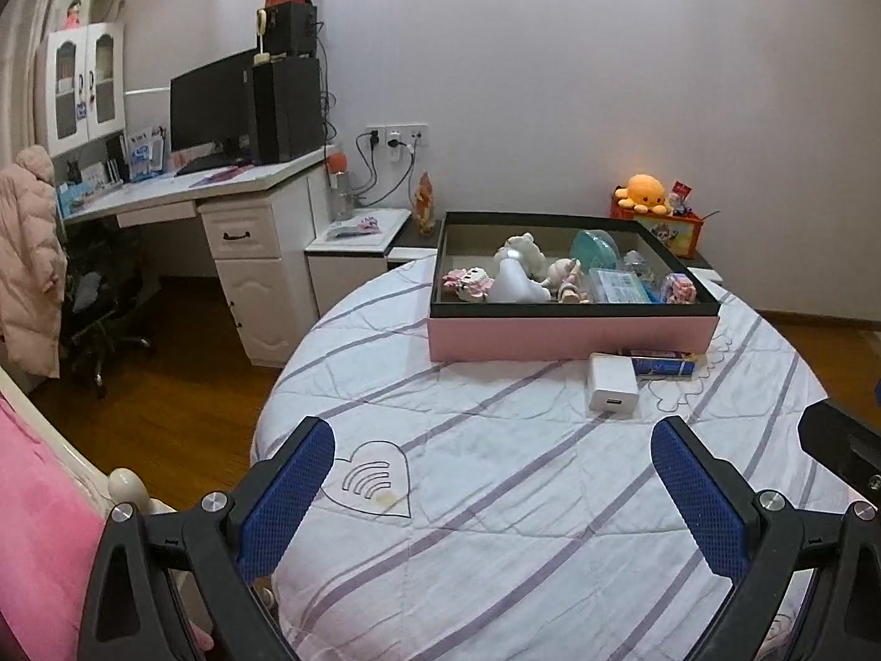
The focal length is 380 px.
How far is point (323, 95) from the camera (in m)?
1.27
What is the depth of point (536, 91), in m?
1.26
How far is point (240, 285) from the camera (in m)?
1.11
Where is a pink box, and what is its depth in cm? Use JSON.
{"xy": [572, 338], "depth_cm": 33.7}
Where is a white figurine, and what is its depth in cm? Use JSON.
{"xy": [518, 285], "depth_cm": 36.2}
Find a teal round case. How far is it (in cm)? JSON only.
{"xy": [595, 251], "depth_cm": 45.9}
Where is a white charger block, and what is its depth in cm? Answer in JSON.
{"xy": [612, 382], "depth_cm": 29.9}
